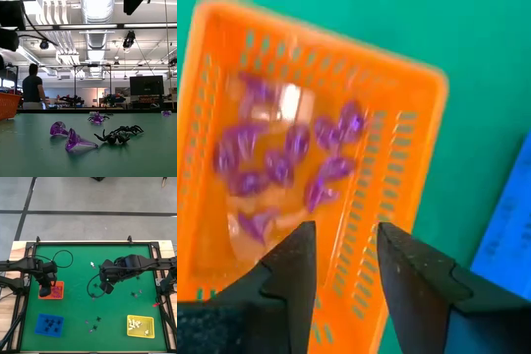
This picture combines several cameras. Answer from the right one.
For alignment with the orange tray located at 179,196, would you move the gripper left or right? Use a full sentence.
In the photo, the orange tray located at 179,196 is found to the left of the gripper.

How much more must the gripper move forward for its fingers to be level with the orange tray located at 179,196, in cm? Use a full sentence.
Ignoring sideways offset, the orange tray located at 179,196 is ahead of the fingertips along the tool axis by 2.2 centimeters.

